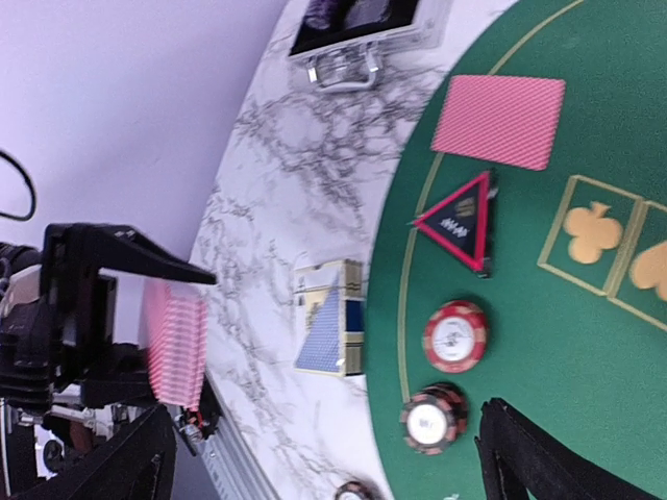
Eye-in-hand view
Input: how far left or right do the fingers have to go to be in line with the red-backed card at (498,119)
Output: Right: 115 millimetres
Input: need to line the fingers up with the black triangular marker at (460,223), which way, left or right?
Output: Right
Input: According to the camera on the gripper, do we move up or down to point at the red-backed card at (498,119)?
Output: Up
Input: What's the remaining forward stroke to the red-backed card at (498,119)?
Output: 163 millimetres
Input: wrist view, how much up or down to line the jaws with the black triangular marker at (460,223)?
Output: Up: 8 millimetres
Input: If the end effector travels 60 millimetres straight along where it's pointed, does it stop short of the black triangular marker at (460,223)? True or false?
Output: True
